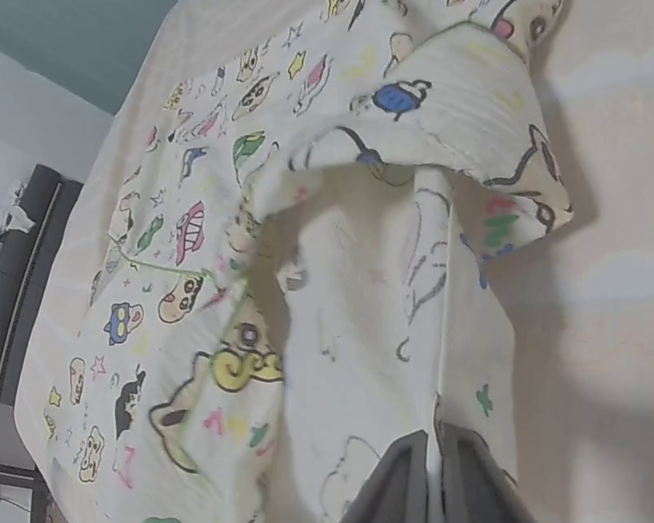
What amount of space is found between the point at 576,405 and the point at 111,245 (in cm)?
51.0

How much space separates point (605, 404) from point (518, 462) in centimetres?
3.3

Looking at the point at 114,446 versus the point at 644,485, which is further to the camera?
the point at 114,446

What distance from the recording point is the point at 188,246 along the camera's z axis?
332 mm

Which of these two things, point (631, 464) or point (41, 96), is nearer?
point (631, 464)

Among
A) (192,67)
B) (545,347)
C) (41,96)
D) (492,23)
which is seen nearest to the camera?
(545,347)

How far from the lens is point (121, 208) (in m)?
0.511

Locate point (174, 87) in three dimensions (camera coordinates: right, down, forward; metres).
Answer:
(-0.227, -0.242, 0.578)

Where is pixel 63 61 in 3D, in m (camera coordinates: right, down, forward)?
(-1.452, -0.997, 1.979)

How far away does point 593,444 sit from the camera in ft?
0.316

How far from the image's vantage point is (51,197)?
2135 millimetres

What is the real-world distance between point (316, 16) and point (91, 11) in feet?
6.471

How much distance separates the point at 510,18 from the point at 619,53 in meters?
0.044

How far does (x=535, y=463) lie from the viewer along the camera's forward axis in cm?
10.7

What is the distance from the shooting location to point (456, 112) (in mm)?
114

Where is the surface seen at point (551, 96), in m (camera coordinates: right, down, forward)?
(0.082, -0.061, 0.135)

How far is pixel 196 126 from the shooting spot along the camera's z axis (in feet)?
1.437

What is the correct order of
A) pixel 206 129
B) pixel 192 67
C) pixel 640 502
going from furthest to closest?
pixel 192 67 → pixel 206 129 → pixel 640 502

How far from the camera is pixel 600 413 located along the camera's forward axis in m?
0.097

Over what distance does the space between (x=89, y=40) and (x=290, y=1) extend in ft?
6.582

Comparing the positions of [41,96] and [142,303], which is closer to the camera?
[142,303]

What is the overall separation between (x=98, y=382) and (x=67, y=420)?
87mm

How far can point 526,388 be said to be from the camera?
11.6 centimetres
